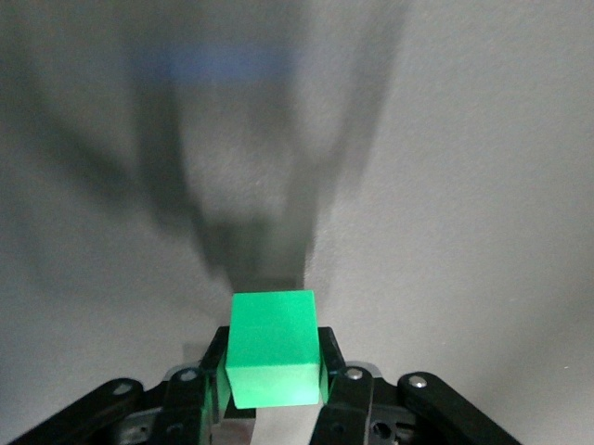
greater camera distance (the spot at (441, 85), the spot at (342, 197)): the spot at (342, 197)
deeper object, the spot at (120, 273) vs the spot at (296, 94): the spot at (120, 273)
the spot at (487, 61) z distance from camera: 12.2 cm
